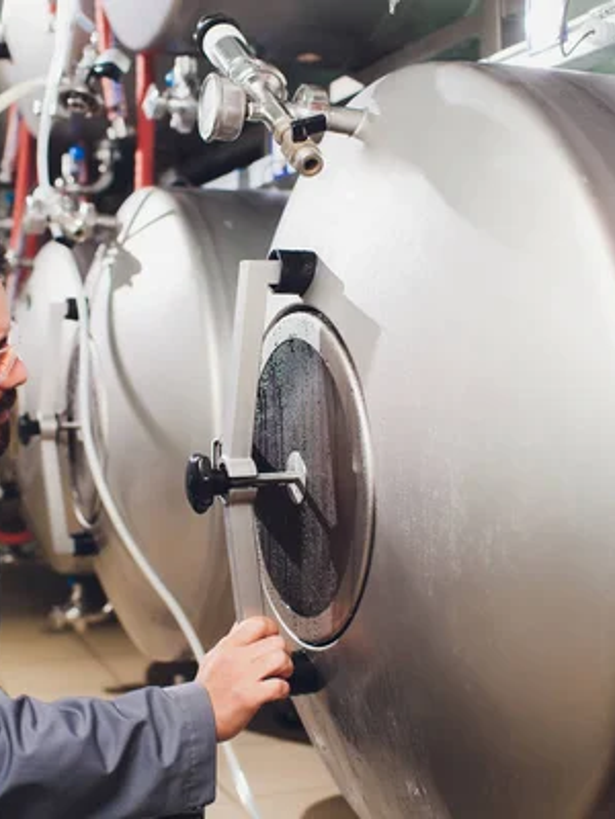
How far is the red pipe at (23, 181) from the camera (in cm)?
283.0
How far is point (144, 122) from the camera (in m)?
2.100
